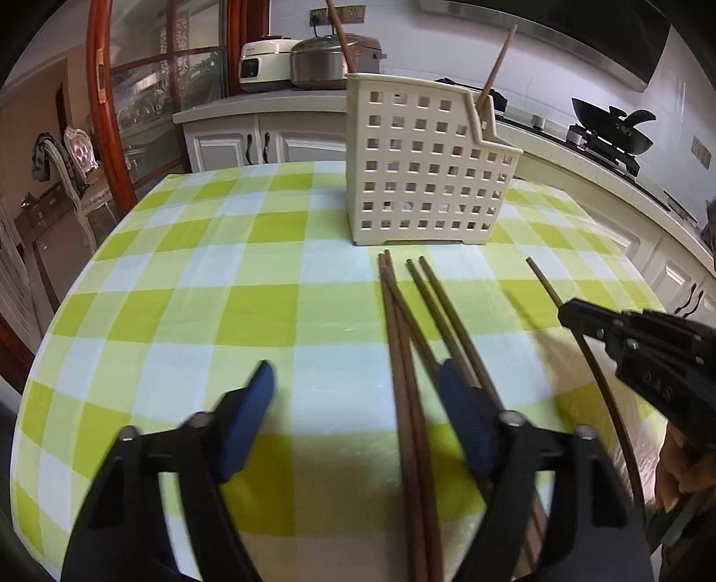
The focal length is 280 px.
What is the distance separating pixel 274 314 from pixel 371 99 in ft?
0.539

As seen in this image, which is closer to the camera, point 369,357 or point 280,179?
point 369,357

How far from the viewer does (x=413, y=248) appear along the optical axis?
24.8 cm

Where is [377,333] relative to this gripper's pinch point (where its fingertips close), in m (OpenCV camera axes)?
(0.013, -0.009, 0.051)

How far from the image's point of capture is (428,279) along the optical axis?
0.720ft

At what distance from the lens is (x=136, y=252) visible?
0.235 m

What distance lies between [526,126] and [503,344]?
579mm

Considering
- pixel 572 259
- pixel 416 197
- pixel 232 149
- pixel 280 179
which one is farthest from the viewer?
pixel 232 149

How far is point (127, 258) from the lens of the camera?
0.751 ft

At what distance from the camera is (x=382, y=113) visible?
6.31 inches

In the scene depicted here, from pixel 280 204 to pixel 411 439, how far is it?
10.77 inches

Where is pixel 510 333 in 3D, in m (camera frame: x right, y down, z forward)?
(0.115, 0.029, 0.183)

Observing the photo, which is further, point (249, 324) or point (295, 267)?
point (295, 267)

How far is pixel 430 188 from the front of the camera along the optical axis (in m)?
0.210

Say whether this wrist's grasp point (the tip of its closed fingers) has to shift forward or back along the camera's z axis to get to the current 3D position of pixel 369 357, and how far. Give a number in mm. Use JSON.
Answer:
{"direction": "forward", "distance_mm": 38}

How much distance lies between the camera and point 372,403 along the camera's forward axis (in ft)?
0.481

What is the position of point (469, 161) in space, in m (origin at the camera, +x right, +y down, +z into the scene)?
(0.090, -0.107, 0.191)

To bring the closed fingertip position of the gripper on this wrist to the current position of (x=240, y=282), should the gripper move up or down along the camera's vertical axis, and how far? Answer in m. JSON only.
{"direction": "up", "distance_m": 0.045}

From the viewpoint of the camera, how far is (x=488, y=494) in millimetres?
105

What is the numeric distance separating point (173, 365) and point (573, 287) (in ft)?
1.195

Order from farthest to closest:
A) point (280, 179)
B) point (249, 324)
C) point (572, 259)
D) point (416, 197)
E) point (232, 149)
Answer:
point (232, 149)
point (280, 179)
point (572, 259)
point (416, 197)
point (249, 324)

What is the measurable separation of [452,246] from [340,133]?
1.579ft

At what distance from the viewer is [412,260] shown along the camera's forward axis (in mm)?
229

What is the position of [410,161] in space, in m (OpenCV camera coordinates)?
(0.040, -0.101, 0.189)

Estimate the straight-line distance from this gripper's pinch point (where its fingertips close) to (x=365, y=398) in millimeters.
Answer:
30

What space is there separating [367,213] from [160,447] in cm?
20.9

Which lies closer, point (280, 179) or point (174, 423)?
point (174, 423)
